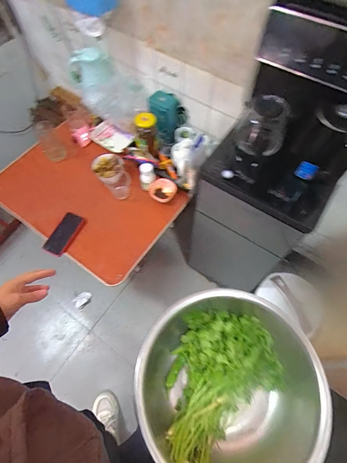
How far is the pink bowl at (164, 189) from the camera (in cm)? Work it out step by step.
Edge pixels: (152, 183), (173, 197)
Actual span ≈ 9.7 cm
Span in pixels = √((173 - 152)² + (197 - 183)²) = 25 px
Focal length ≈ 270 px
Distance = focal length · actual span / span in pixels = 270 · 9.7 / 25 = 104.8 cm
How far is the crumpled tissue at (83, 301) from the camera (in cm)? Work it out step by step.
Edge pixels: (74, 306), (91, 293)
Actual span ≈ 10.1 cm
Span in pixels = √((91 - 74)² + (306 - 293)²) = 21 px
Distance = focal length · actual span / span in pixels = 270 · 10.1 / 21 = 129.9 cm
